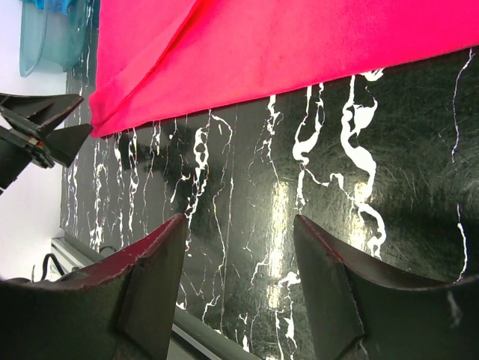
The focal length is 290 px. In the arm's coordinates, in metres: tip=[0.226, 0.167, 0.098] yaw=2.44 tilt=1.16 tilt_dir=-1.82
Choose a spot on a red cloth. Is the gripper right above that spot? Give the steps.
Red cloth: pixel (177, 58)
Where the gripper would land: (325, 217)
Gap right in the image ≈ -0.175 m
Gap up in the image ≈ 0.184 m
Image right, in the arm's axes = (cos(yaw), sin(yaw)) = (cos(2.44), sin(2.44)) = (-0.764, 0.645)
Image up, in the arm's axes = (-sin(yaw), cos(yaw)) = (-0.645, -0.764)
Move = gap right × image right + gap up × image up = -0.175 × (-0.764, 0.645) + 0.184 × (-0.645, -0.764) = (0.015, -0.253) m
Goal = tip + move = (0.226, 0.167) + (0.015, -0.253) = (0.241, -0.086) m
Length of the move = √(0.015² + (-0.253)²) = 0.253 m
Lined up (within 0.02 m)? 0.253 ≥ 0.02, so no
